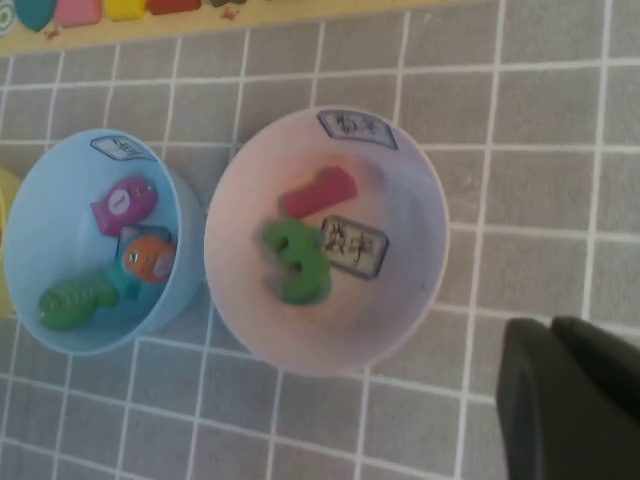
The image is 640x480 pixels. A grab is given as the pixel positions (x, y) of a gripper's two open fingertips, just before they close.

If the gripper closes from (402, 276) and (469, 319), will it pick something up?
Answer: Yes

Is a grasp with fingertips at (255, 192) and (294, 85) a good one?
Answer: No

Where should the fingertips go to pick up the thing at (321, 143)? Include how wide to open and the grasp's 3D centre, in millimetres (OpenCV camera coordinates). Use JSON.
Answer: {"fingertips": [[347, 223], [388, 108]], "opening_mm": 61, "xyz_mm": [28, -41, 304]}

